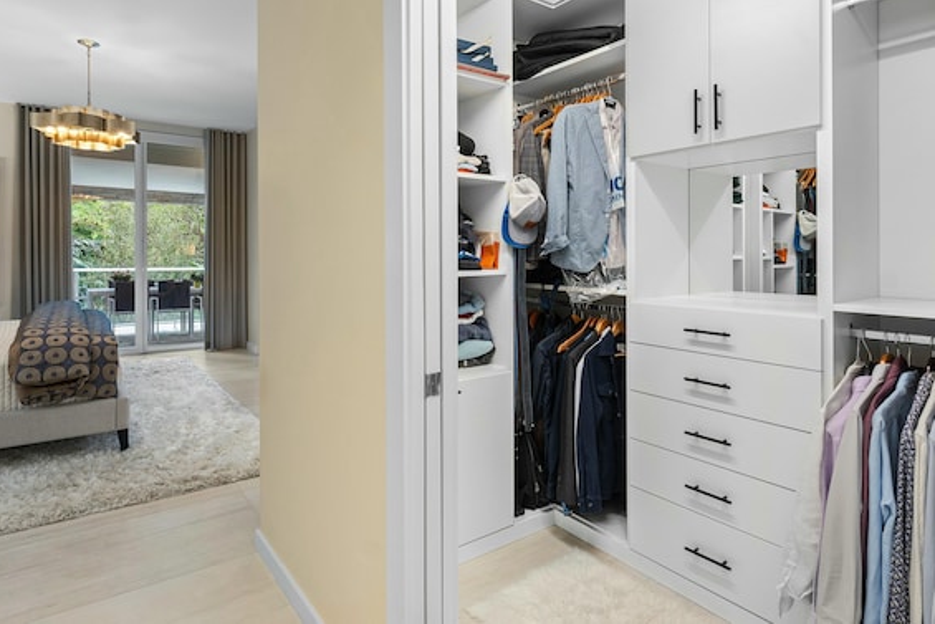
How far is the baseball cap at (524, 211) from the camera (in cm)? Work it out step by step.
Opposite edges: (526, 175), (515, 249)
True size: about 30.8 cm
Size in the image = sqrt((526 - 515)^2 + (249 - 175)^2) = 75 px
Focal length: about 530 px
Depth = focal length * true size / size in the image = 530 * 30.8 / 75 = 217.7 cm
